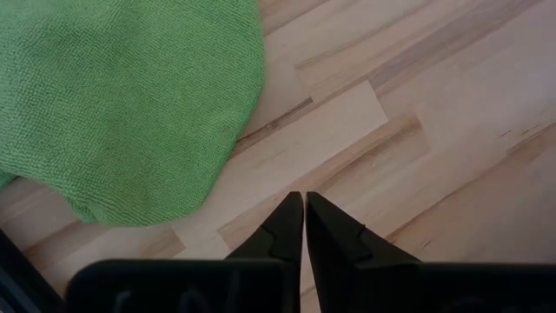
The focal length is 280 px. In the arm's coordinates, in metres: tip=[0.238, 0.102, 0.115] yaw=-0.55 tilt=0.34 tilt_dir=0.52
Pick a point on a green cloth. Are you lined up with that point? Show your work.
Green cloth: pixel (122, 96)
Spot straight below the gripper: (266, 174)
Offset right in the image ~ -0.104 m
Offset up in the image ~ 0.059 m
Image right, in the arm's axes = (cos(yaw), sin(yaw)) = (cos(-0.55), sin(-0.55)) = (0.853, -0.523)
Image up, in the arm's axes = (-sin(yaw), cos(yaw)) = (0.523, 0.853)
Move = offset right * image right + offset up * image up = -0.104 * (0.853, -0.523) + 0.059 * (0.523, 0.853) = (-0.058, 0.105) m
Goal = tip + move = (0.238, 0.102) + (-0.058, 0.105) = (0.180, 0.207) m
Distance to move = sqrt((-0.058)**2 + 0.105**2) = 0.120 m
Lined up (within 0.02 m)? 0.120 >= 0.02, so no
